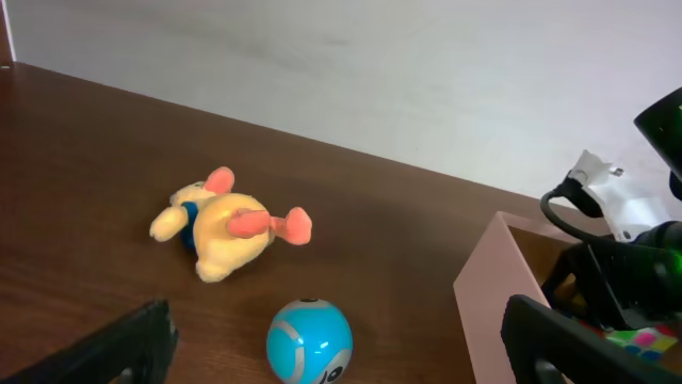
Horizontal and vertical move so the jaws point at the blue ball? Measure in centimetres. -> left 2.0, then down 10.2
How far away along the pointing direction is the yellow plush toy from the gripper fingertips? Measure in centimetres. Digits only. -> 14.9
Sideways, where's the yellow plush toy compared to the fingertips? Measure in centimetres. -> left 8.6
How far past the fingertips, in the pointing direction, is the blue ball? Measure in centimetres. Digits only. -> 8.4
